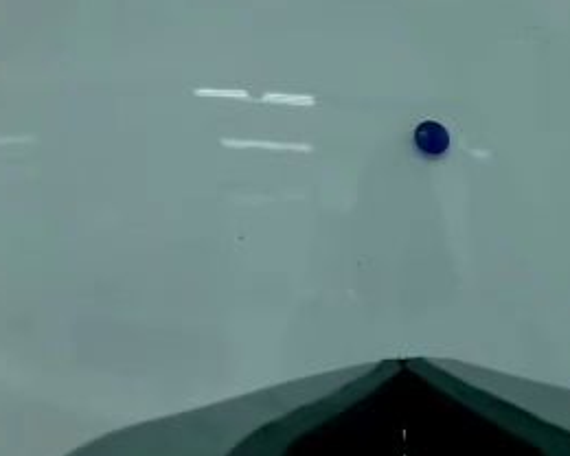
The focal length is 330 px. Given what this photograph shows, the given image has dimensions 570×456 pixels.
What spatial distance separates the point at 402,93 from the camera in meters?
0.251

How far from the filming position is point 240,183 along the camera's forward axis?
0.240m

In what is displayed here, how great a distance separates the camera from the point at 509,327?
0.646 feet

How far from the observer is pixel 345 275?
218mm

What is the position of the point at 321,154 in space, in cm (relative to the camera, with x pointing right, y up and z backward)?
(2.5, 5.4, -24.1)

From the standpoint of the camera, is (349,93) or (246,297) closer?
(246,297)

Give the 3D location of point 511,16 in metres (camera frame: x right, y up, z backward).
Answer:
(0.245, 0.248, -0.273)

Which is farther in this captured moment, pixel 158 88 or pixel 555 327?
pixel 158 88

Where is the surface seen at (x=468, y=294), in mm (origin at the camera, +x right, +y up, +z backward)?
(125, -50, -206)

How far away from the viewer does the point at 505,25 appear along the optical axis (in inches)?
10.59

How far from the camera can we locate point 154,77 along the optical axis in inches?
10.61

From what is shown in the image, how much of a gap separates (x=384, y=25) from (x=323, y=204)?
19.3 cm

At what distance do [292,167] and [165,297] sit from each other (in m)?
0.123

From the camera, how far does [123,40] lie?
28.3 centimetres

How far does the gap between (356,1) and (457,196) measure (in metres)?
0.221

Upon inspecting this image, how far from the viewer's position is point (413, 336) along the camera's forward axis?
0.666ft

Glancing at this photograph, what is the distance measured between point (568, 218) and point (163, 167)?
0.331m

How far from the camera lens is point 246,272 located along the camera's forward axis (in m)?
0.224

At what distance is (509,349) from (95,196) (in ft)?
1.052

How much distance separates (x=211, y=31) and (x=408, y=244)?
0.251 m
